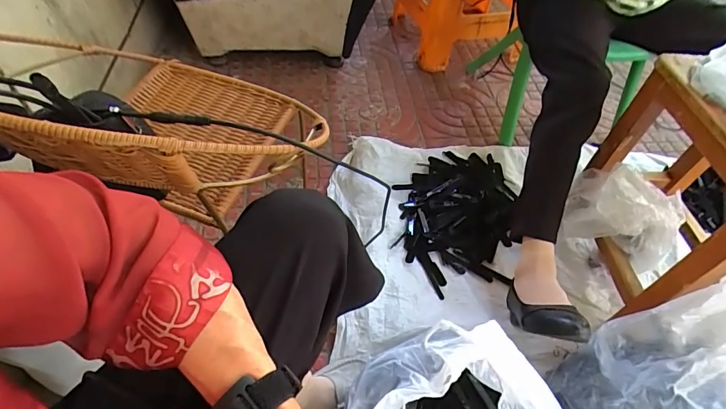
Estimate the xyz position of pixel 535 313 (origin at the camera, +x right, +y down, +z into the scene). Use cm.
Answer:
(25.7, 16.2, 60.1)

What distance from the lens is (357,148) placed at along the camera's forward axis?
96.4cm

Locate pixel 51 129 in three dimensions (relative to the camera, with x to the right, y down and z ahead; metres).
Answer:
(-0.238, -0.058, 0.309)

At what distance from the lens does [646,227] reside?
2.203 ft

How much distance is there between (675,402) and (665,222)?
292 millimetres

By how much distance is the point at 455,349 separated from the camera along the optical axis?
49.4 cm

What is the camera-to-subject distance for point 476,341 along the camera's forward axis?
19.68 inches

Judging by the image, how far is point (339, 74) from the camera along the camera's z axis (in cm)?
121.3

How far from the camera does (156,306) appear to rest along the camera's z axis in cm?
27.3

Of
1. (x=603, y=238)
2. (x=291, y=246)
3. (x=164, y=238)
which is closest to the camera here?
(x=164, y=238)

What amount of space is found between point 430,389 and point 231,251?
0.956 feet

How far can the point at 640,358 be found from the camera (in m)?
0.576

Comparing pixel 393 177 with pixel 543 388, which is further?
pixel 393 177

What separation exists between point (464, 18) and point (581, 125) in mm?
613

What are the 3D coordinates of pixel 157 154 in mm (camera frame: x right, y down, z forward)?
(-174, -42, 343)

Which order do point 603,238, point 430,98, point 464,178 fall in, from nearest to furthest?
point 603,238
point 464,178
point 430,98

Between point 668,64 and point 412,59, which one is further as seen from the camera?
point 412,59

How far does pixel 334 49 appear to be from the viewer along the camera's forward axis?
115.3 centimetres

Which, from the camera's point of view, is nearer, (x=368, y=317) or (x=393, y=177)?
(x=368, y=317)

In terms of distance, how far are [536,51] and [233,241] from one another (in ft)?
2.646

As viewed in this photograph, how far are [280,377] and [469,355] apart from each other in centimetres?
29.7

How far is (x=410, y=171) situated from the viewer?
3.126ft

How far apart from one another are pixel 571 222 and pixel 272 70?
911mm
